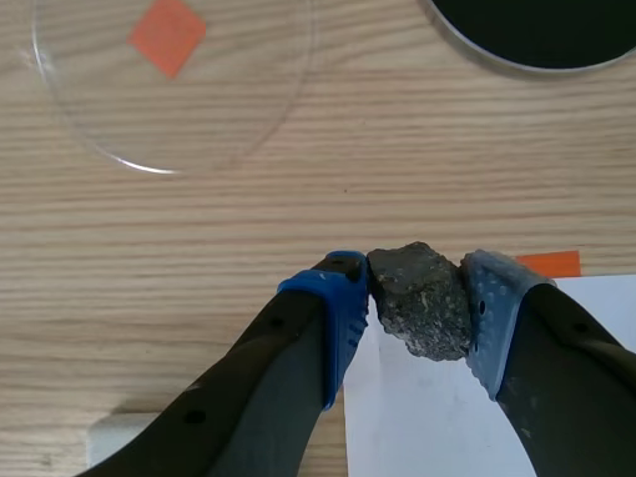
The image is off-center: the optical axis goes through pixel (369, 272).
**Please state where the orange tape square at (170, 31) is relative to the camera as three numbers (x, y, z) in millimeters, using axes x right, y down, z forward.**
-64, -77, 155

